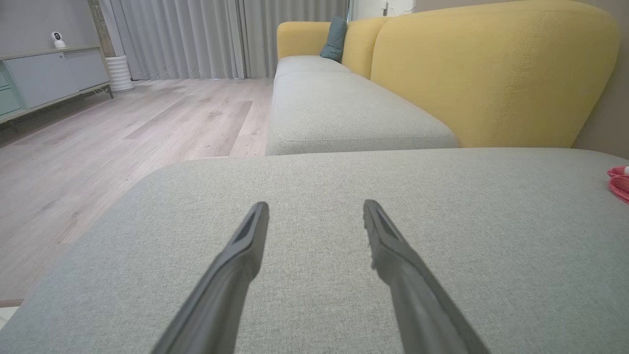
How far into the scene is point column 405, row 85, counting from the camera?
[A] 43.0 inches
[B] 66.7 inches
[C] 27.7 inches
[A]
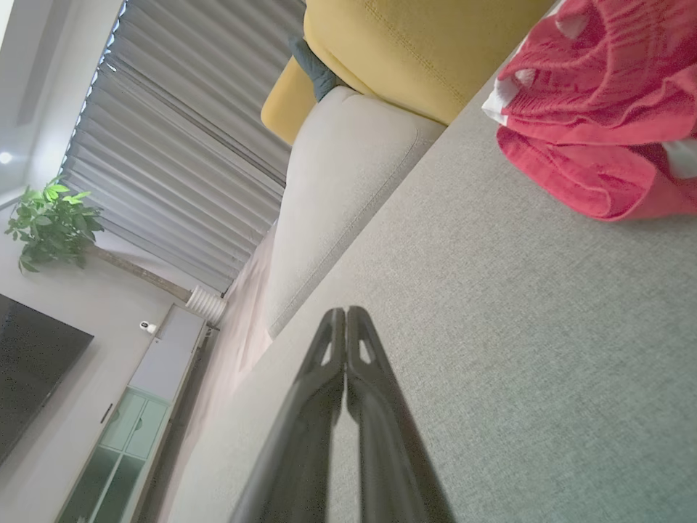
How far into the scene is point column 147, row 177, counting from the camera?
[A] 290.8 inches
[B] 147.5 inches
[B]
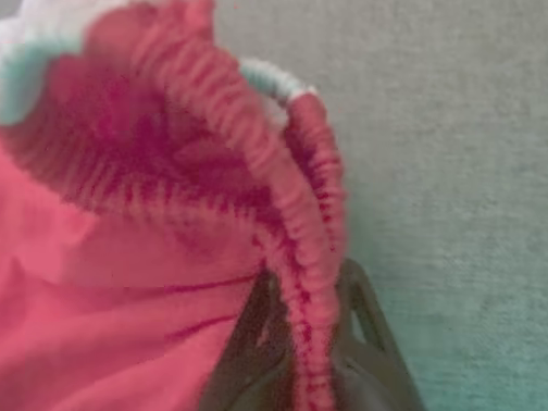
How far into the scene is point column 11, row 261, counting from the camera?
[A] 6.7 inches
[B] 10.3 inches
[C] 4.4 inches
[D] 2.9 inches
[A]
